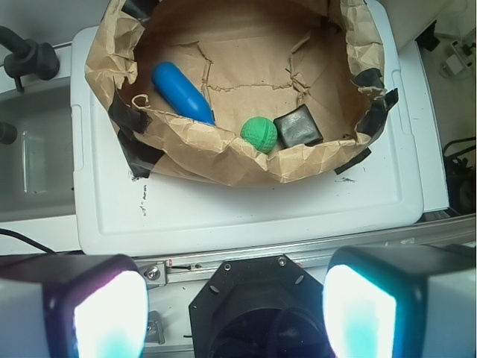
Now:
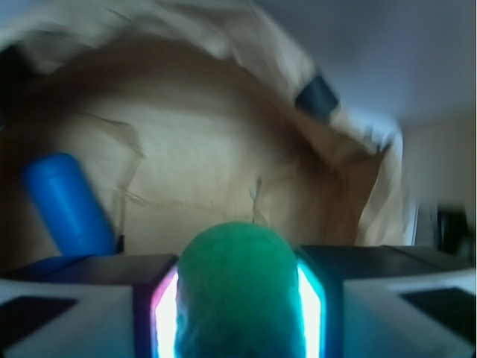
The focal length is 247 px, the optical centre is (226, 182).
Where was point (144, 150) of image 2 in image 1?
[210, 58]
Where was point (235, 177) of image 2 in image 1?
[272, 60]
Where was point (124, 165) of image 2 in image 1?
[202, 70]
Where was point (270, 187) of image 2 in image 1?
[298, 61]
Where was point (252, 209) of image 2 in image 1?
[290, 78]
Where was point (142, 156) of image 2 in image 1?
[211, 62]
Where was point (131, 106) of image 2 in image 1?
[198, 34]
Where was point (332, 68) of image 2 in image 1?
out of view
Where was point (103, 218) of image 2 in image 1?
[199, 94]
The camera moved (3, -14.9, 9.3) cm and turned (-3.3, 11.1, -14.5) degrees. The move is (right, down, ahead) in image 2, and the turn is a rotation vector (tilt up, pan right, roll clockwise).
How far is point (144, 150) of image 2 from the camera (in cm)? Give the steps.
Match in image 1: (210, 58)
Lens distortion: small
Corrected for the turn = (210, 58) rotated by (3.3, -11.1, 14.5) degrees = (196, 31)
Shift in y = 31 - 150 = -119 px
Pixels from centre = 31 - 182 = -151 px
Depth = (focal length * move down - pixels from centre * move ahead) / shift = (247 * (-14.9) - (-151) * 9.3) / (-119) = (-3680.3 - (-1404.3)) / (-119) = -2276 / (-119) = 19.1 cm
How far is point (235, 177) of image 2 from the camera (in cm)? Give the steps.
Match in image 1: (272, 60)
Lens distortion: small
Corrected for the turn = (272, 60) rotated by (3.3, -11.1, 14.5) degrees = (255, 55)
Shift in y = 55 - 177 = -122 px
Pixels from centre = 55 - 182 = -127 px
Depth = (focal length * move down - pixels from centre * move ahead) / shift = (247 * (-14.9) - (-127) * 9.3) / (-122) = (-3680.3 - (-1181.1)) / (-122) = -2499.2 / (-122) = 20.5 cm
